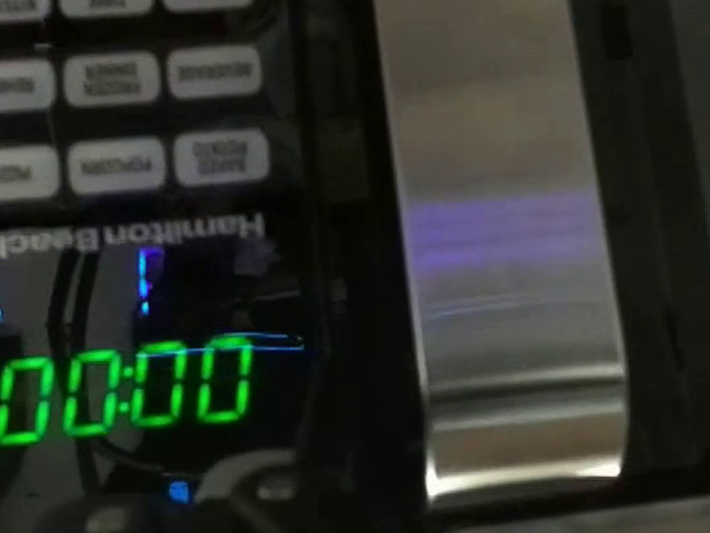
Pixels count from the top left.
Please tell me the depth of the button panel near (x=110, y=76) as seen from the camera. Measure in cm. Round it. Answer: approx. 18 centimeters
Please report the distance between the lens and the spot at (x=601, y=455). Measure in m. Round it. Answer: approx. 0.15 meters
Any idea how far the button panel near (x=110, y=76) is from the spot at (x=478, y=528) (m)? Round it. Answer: approx. 0.11 meters
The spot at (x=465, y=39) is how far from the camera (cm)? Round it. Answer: approx. 15 centimeters
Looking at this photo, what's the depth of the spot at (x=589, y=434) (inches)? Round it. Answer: approx. 6 inches
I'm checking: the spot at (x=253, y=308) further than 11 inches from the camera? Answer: no
